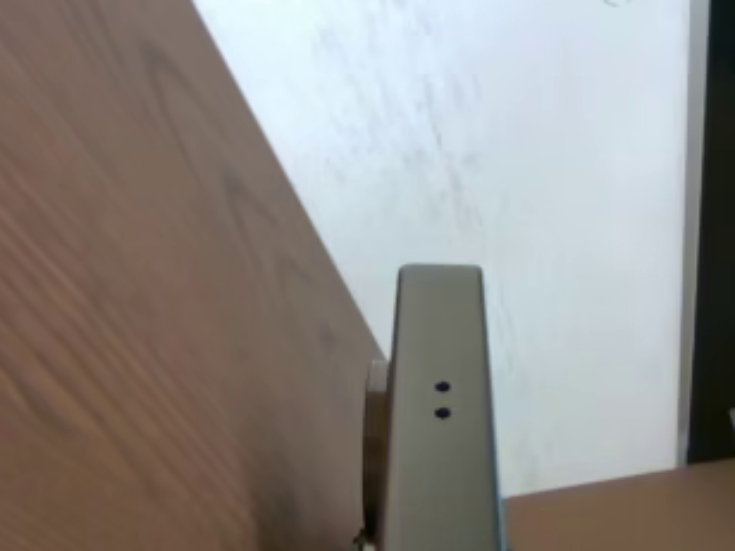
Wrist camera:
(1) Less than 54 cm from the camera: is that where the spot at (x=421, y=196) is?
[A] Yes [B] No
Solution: B
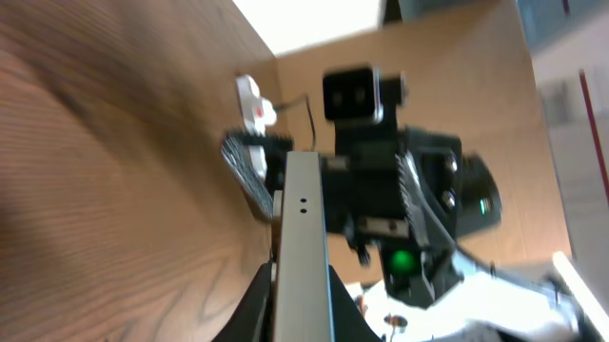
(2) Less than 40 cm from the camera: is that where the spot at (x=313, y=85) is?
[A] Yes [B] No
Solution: B
